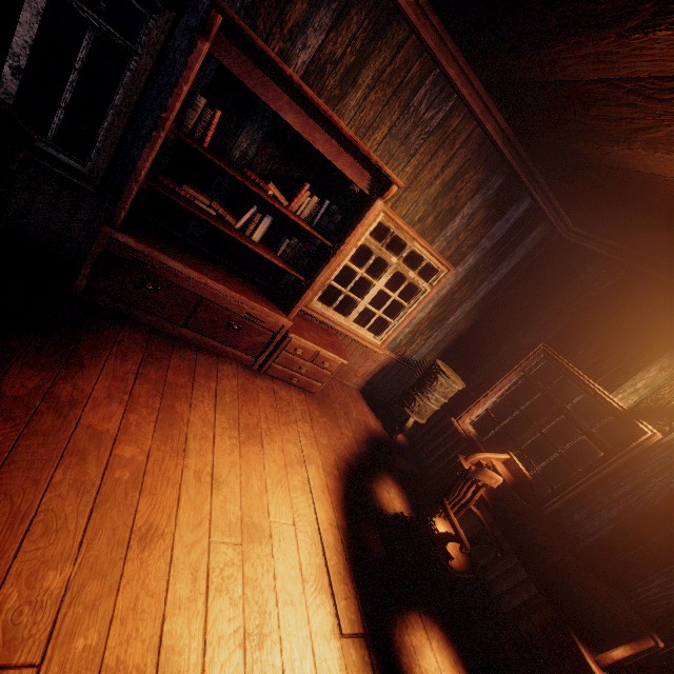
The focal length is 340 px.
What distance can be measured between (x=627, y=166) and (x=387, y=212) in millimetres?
2226

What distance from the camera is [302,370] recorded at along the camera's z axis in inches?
169

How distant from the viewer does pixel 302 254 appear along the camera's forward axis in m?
3.93

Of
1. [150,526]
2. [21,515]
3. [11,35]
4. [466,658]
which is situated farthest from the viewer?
[11,35]

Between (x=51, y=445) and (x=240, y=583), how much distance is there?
1483mm

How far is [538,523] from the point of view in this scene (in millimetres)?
3633

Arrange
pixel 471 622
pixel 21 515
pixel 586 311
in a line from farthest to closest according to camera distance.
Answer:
pixel 586 311
pixel 471 622
pixel 21 515

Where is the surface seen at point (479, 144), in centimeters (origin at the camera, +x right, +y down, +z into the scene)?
(167, -225, 395)

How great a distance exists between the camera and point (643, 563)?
10.1 feet

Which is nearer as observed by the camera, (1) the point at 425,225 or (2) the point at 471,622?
(2) the point at 471,622

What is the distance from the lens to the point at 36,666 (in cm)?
143

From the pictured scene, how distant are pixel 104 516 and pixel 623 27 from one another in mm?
4182

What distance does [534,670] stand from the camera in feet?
9.19

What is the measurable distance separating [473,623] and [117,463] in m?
3.58

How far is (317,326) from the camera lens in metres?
4.68

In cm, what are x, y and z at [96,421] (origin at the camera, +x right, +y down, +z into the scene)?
(-171, 60, 239)

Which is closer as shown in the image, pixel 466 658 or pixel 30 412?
pixel 30 412

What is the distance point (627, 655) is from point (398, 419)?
3637mm

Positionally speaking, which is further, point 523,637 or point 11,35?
point 11,35

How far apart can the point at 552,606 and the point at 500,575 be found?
1081 millimetres

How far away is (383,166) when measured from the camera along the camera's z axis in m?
3.13

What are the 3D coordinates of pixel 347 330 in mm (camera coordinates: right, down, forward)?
(145, -99, 4891)

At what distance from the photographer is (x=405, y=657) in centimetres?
256
